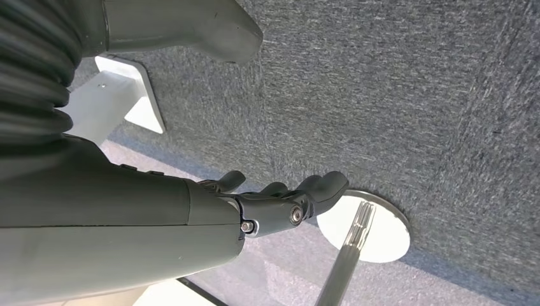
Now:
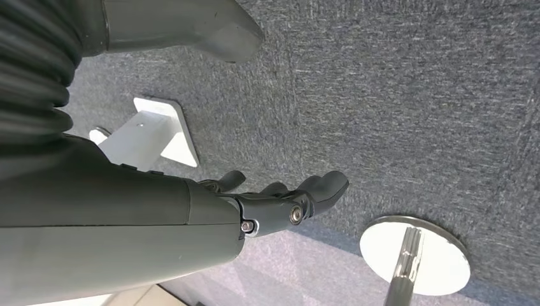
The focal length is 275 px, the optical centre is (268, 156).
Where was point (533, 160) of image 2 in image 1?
[470, 144]
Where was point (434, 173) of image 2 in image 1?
[386, 152]
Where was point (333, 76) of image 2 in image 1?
[298, 50]
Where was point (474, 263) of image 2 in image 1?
[414, 235]
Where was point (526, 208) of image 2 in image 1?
[461, 187]
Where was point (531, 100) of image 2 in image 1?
[473, 88]
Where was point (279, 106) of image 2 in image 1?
[245, 76]
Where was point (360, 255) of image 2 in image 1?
[316, 225]
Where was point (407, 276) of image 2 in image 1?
[355, 244]
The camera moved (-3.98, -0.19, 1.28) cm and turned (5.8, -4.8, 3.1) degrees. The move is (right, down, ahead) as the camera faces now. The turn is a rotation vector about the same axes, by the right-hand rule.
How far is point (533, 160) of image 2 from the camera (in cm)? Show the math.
In image 1: (470, 144)
Lens distortion: small
Corrected for the turn = (470, 144) rotated by (-5.8, 4.8, -3.1) degrees = (507, 160)
Parallax in x = 507 − 533 = -26 px
Pixels from centre = 507 − 268 = 239 px
Depth = (focal length × move right − pixels from centre × move ahead) / parallax = (275 × (-3.98) − 239 × 1.28) / (-26) = (-1094.5 − 305.92) / (-26) = -1400.42 / (-26) = 53.9 cm
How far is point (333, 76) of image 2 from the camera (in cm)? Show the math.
In image 1: (298, 50)
Lens distortion: small
Corrected for the turn = (298, 50) rotated by (-5.8, 4.8, -3.1) degrees = (315, 78)
Parallax in x = 315 − 333 = -18 px
Pixels from centre = 315 − 268 = 47 px
Depth = (focal length × move right − pixels from centre × move ahead) / parallax = (275 × (-3.98) − 47 × 1.28) / (-18) = (-1094.5 − 60.16) / (-18) = -1154.66 / (-18) = 64.1 cm
